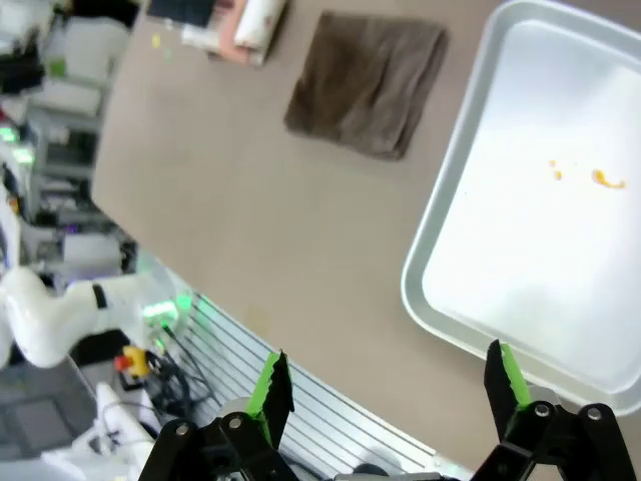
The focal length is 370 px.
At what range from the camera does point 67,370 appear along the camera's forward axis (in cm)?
284.3

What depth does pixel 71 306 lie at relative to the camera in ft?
1.893

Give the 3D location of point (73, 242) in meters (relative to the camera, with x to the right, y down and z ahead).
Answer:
(-1.492, -0.057, 1.923)

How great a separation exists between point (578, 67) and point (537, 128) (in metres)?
0.085

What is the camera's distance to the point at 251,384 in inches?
27.23

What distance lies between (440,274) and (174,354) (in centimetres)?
66.6

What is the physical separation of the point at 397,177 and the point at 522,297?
0.579 feet

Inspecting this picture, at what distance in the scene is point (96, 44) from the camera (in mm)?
2026

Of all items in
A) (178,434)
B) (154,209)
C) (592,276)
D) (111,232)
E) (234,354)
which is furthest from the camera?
(111,232)

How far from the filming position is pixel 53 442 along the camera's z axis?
2.204 metres

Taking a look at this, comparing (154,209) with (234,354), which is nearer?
(154,209)

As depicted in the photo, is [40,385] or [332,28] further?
[40,385]

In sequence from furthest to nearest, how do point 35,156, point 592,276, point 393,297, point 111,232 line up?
1. point 111,232
2. point 35,156
3. point 393,297
4. point 592,276

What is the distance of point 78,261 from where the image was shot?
197.5cm

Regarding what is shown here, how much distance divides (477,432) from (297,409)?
37.7 cm

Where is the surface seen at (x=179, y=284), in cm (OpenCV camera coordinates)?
(-30.1, 7.3, 77.7)

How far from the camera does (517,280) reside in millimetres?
311

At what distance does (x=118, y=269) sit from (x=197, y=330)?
1.774m

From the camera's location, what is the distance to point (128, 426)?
79.6 centimetres

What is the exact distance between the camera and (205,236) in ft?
1.752

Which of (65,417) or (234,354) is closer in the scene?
(234,354)

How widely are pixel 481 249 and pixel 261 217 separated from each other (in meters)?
0.274

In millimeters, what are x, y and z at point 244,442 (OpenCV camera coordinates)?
(-17, 48, 81)
